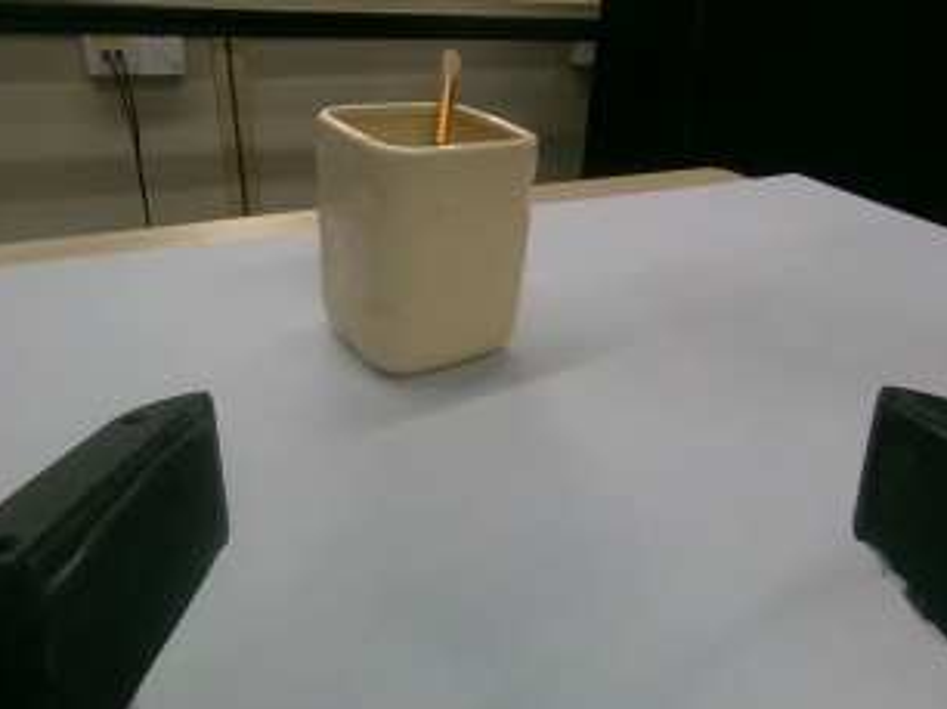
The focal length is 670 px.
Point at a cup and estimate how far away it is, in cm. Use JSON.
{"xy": [425, 233], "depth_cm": 28.1}
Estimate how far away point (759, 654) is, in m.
0.21
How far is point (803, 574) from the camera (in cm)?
23.9
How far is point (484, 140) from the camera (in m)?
0.33
